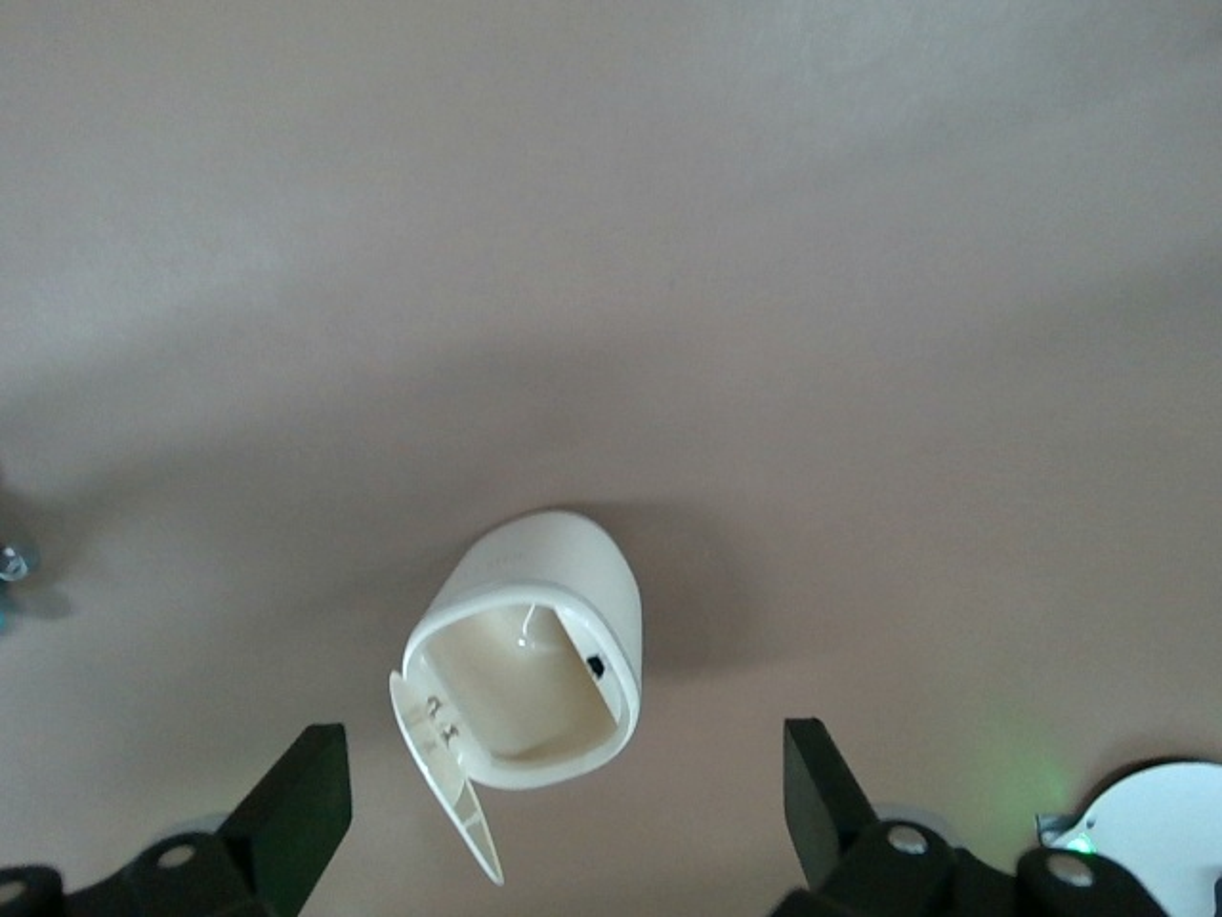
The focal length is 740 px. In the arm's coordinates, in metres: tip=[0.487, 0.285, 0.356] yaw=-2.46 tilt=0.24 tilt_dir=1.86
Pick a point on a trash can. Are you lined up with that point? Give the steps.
Trash can: at (537, 656)
Spot straight below the gripper: (655, 356)
Gap right in the image ≈ -0.089 m
Gap up in the image ≈ -0.224 m
Image right, in the arm's axes = (cos(yaw), sin(yaw)) = (cos(-2.46), sin(-2.46)) = (-0.777, -0.630)
Image up, in the arm's axes = (-sin(yaw), cos(yaw)) = (0.630, -0.777)
Move = gap right × image right + gap up × image up = -0.089 × (-0.777, -0.630) + (-0.224) × (0.630, -0.777) = (-0.072, 0.230) m
Target = tip + move = (0.487, 0.285) + (-0.072, 0.230) = (0.415, 0.515) m
Length of the move = √((-0.072)² + 0.230²) = 0.241 m
Lined up (within 0.02 m)? 0.241 ≥ 0.02, so no
